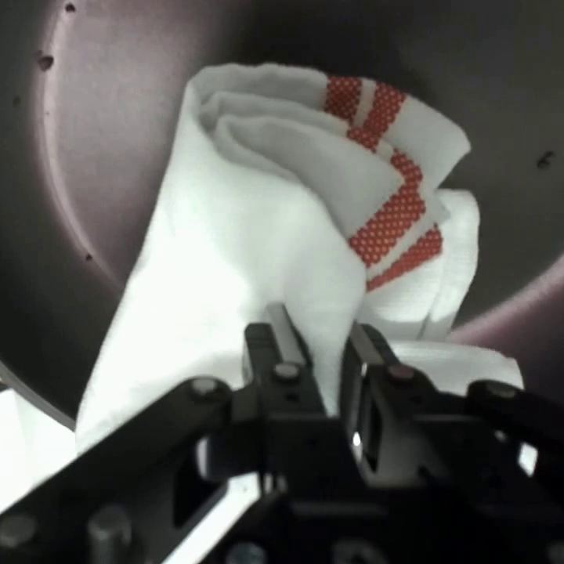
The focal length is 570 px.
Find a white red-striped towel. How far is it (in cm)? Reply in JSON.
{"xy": [306, 220], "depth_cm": 14.7}
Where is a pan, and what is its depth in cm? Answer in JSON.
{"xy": [24, 88], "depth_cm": 22.0}
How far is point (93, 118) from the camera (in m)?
0.231
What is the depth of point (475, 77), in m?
0.214
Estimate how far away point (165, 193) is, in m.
0.157
